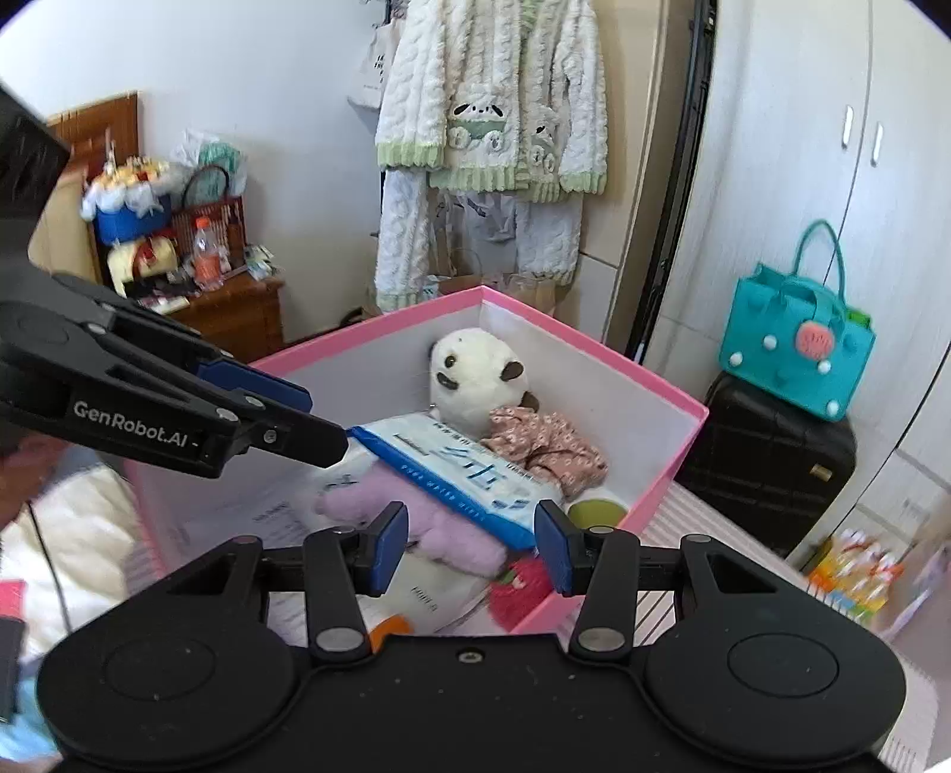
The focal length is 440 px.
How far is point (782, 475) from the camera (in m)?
0.707
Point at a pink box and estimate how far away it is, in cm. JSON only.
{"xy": [595, 351], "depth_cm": 29.9}
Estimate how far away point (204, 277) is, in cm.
87.2
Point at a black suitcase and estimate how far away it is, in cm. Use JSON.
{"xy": [773, 476], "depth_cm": 71.9}
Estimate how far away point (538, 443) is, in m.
0.306
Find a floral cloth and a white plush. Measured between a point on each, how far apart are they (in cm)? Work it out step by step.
Floral cloth: at (541, 443), depth ≈ 30.6 cm
White plush: at (473, 375), depth ≈ 30.6 cm
Gap across the image ≈ 6.7 cm
Depth gap = 30.6 - 30.6 = 0.0 cm
Distance = √(gap across the image² + depth gap²) = √(6.7² + 0.0²) = 6.7 cm
